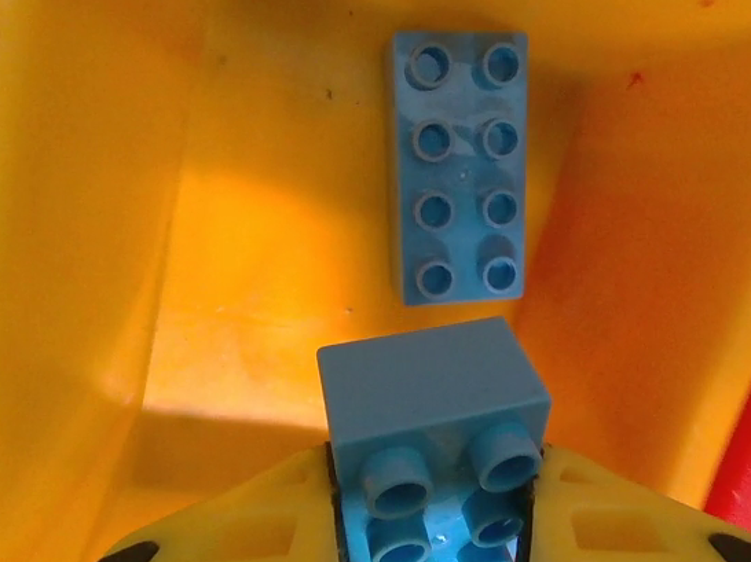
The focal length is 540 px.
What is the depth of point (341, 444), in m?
0.069
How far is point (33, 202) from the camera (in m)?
0.069
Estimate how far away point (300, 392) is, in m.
0.154
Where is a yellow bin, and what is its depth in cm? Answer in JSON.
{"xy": [183, 235], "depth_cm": 13.6}
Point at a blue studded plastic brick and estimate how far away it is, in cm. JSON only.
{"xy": [458, 131], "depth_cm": 12.4}
